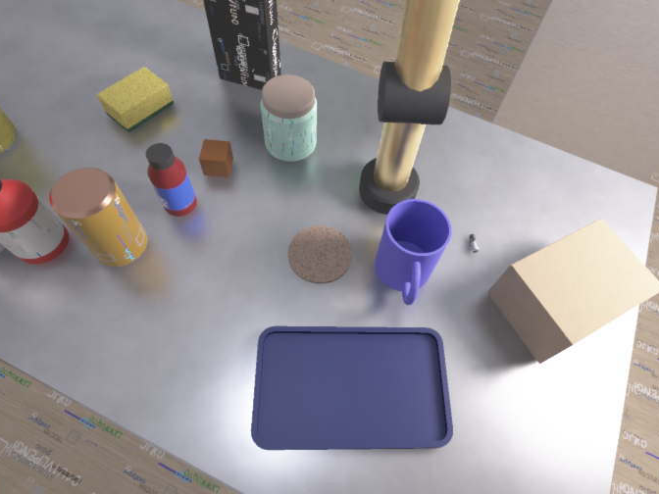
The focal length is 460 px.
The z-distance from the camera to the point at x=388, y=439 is 50.1 cm.
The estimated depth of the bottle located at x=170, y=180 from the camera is 56.6 cm.
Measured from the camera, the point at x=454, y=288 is 59.5 cm away.
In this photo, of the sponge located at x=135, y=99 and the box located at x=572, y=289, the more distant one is the sponge.
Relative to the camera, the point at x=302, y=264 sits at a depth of 59.9 cm.
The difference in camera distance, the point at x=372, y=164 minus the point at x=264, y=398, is 12.6 cm.
